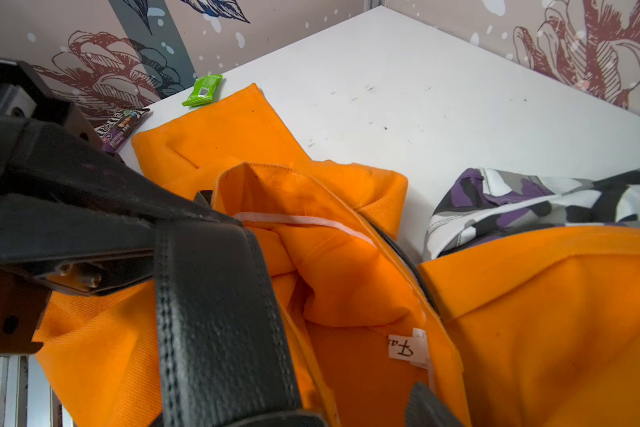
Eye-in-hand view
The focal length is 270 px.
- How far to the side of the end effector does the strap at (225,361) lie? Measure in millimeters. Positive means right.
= -21
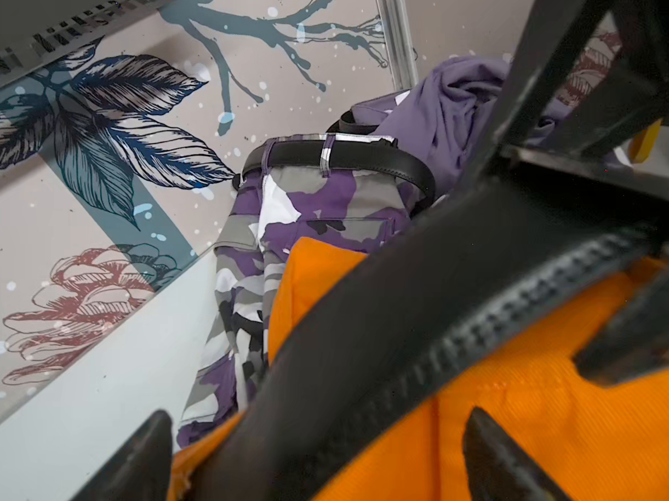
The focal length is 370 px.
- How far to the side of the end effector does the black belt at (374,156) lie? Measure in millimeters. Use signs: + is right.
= 70
